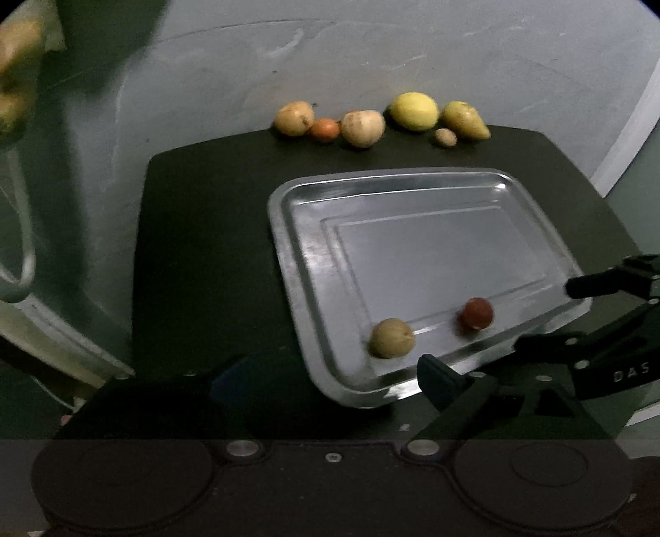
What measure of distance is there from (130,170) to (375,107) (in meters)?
0.34

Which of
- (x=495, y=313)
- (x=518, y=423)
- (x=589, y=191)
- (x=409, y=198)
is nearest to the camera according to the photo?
(x=518, y=423)

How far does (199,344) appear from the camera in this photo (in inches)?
7.62

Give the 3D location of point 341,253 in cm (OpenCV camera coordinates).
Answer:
(1.0, -1.9, 24.6)

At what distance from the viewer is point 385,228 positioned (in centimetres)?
26.2

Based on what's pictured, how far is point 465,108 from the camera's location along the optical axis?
32.4 centimetres

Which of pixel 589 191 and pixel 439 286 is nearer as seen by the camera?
pixel 439 286

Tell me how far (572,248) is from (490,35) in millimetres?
325

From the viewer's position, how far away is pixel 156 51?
0.754ft

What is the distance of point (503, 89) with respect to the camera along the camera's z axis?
15.35 inches

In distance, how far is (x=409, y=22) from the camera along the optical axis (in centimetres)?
28.2

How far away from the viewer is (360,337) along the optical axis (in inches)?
8.33

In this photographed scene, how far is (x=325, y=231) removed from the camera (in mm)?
257

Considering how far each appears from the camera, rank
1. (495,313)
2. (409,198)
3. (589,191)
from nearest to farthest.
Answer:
(495,313)
(409,198)
(589,191)

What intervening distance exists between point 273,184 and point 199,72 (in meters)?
0.17

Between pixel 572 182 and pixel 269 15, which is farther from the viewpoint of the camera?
pixel 572 182

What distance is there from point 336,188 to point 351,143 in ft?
0.23

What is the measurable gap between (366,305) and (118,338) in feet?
2.03

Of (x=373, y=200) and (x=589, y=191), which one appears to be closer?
(x=373, y=200)

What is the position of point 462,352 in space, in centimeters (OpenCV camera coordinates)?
(9.7, 5.4, 20.8)

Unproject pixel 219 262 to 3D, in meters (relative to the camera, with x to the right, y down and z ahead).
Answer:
(-0.085, -0.012, 0.231)

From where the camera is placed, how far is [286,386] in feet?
0.62

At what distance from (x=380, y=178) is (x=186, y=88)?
0.25 meters
